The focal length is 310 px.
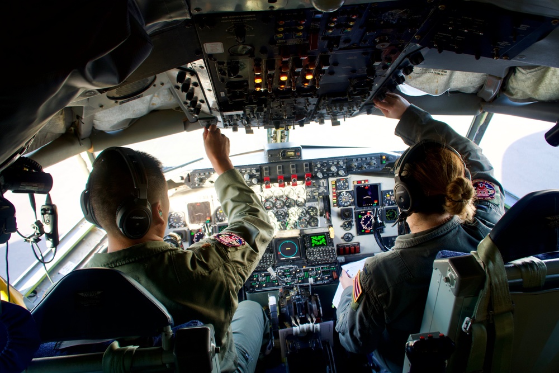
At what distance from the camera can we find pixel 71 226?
3.21 metres

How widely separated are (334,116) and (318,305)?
1.73 meters

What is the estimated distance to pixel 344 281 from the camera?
2.04 meters

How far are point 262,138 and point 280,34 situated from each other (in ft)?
7.53

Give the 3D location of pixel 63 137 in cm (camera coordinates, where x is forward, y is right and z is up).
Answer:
(209, -147, 33)

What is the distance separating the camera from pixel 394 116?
199 centimetres

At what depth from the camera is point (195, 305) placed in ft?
3.61

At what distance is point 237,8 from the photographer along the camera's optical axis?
0.97 meters

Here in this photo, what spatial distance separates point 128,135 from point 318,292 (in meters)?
2.39

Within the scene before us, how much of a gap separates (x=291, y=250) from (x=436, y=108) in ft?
6.35

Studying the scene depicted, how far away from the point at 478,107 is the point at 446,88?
484 millimetres

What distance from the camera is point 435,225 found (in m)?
1.32

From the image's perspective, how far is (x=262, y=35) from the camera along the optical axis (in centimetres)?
114

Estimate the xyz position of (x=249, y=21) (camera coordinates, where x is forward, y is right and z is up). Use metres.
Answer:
(1.05, -0.10, 0.56)

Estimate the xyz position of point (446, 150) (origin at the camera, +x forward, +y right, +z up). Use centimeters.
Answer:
(130, 71, 15)

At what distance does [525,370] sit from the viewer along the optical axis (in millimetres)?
1039

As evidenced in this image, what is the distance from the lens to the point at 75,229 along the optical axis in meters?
3.25

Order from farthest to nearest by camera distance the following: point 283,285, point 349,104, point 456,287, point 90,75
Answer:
1. point 283,285
2. point 349,104
3. point 456,287
4. point 90,75

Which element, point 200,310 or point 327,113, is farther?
point 327,113

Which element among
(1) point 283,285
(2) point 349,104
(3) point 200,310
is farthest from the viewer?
(1) point 283,285

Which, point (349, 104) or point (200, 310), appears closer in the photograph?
point (200, 310)

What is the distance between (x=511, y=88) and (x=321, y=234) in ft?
6.78
